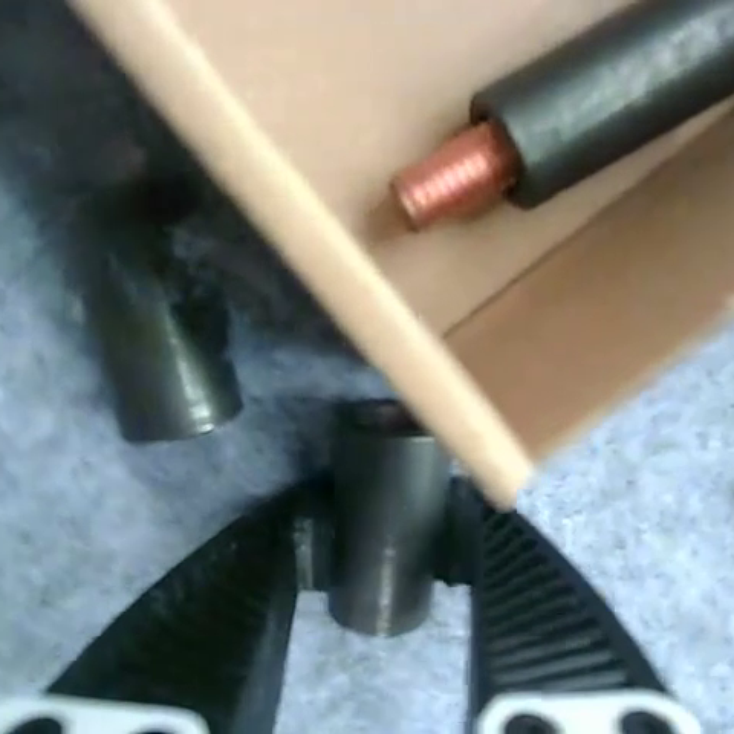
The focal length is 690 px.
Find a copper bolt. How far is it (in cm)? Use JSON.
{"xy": [470, 172], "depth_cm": 9.4}
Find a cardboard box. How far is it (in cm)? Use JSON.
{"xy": [300, 100], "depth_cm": 9.8}
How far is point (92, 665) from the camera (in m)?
0.080
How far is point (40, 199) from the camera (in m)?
0.099
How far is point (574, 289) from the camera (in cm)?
9.1
